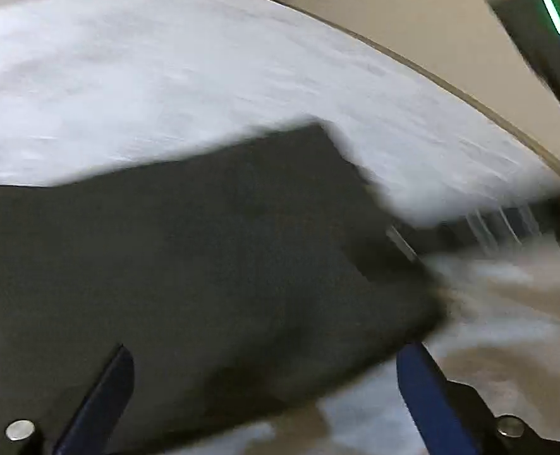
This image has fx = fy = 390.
Question: Which one is closer to the lens, the point at (292,32) or the point at (482,31), in this image?
Answer: The point at (292,32).

Question: The point at (93,27): how much farther than the point at (456,165)? Answer in millimeters.
Answer: Around 299 mm.

Question: is the point at (552,345) nearer to camera compared to the point at (261,98)
(yes/no)
Answer: Yes.

Question: How far from the camera would you say the point at (492,156) is? Answer in millimeters.
Answer: Around 409 mm.

Question: How far apart are the point at (456,165) and the point at (482,31) in real space, point to point? Answer in millimeters.
Answer: Around 1523 mm.

Question: how far is the point at (261,98) from the point at (552,345) in real life
Answer in millimeters.
Answer: Around 375 mm.

